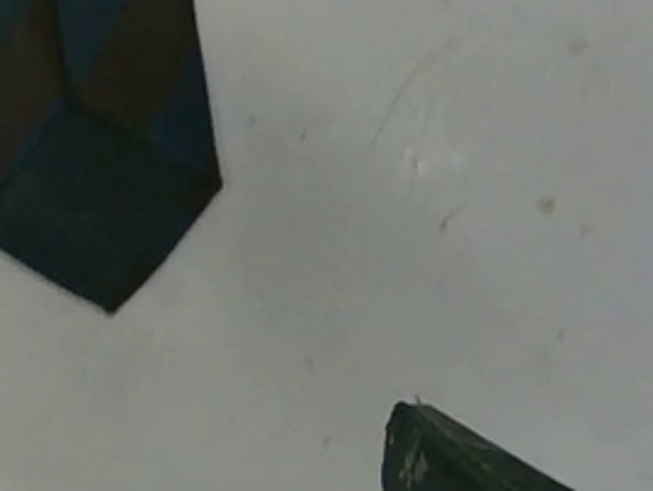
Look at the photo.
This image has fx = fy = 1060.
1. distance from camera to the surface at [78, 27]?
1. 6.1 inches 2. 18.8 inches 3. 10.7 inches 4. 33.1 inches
3.
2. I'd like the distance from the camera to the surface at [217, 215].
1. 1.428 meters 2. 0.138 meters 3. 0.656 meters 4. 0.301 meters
4.
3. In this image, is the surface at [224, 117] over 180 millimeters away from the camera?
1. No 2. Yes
2.
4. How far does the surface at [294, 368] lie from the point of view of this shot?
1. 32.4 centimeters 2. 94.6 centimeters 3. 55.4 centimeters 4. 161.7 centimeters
1.
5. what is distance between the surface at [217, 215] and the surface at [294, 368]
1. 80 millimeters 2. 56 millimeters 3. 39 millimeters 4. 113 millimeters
2.
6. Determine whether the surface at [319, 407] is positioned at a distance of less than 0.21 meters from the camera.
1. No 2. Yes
1.
